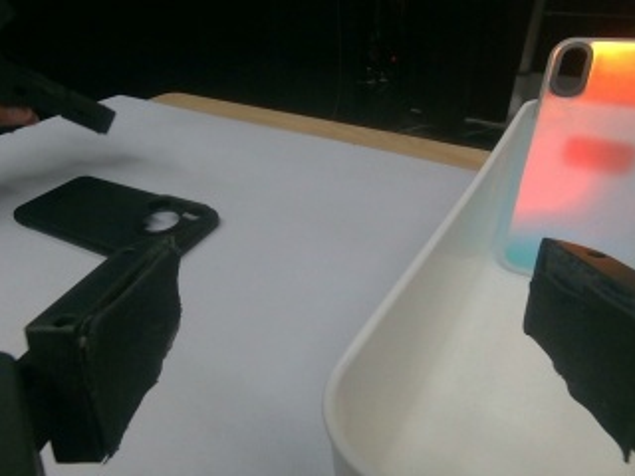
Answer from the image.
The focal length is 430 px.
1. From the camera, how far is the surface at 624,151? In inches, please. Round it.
10 inches from the camera.
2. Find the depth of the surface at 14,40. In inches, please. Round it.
The camera is 42 inches from the surface at 14,40.
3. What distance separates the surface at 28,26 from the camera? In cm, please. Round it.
Looks like 108 centimeters.
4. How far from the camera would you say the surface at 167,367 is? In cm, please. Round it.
Estimated at 23 centimeters.
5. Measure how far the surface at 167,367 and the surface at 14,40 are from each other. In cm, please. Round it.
Just about 122 centimeters.
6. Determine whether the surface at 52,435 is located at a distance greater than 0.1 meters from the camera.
no
